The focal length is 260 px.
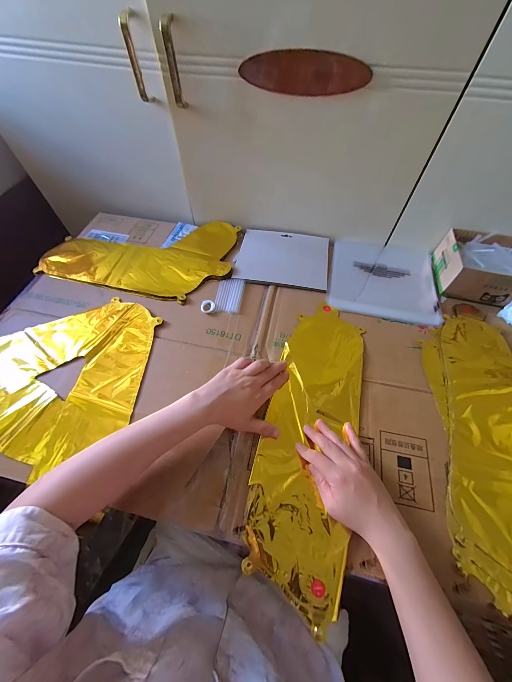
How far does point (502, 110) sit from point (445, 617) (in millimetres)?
720

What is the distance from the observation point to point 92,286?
1.741 feet

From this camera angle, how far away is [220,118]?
480mm

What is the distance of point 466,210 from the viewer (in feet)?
1.734

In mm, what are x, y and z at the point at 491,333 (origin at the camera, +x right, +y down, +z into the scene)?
(422, -13, 469)

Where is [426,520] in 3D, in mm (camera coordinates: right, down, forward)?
(219, 230, 336)

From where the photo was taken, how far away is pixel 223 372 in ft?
1.280

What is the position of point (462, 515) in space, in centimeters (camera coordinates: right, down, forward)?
(26.4, 22.3, 33.4)

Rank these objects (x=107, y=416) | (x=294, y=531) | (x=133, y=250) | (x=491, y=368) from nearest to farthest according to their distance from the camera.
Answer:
1. (x=294, y=531)
2. (x=107, y=416)
3. (x=491, y=368)
4. (x=133, y=250)

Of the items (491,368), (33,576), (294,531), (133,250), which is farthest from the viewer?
(133,250)

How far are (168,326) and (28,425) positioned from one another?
24.8cm

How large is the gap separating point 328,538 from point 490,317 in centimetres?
50.0

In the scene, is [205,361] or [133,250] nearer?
[205,361]

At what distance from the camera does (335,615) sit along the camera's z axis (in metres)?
0.284

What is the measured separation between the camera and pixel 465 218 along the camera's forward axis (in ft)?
1.753

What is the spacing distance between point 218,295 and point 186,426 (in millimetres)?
276

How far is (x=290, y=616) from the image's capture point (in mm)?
380

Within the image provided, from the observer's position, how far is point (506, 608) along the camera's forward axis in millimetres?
294

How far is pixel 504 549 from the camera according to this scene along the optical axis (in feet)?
1.049

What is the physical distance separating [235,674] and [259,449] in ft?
0.717

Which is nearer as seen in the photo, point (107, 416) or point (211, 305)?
point (107, 416)

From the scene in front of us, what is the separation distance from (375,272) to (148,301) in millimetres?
471
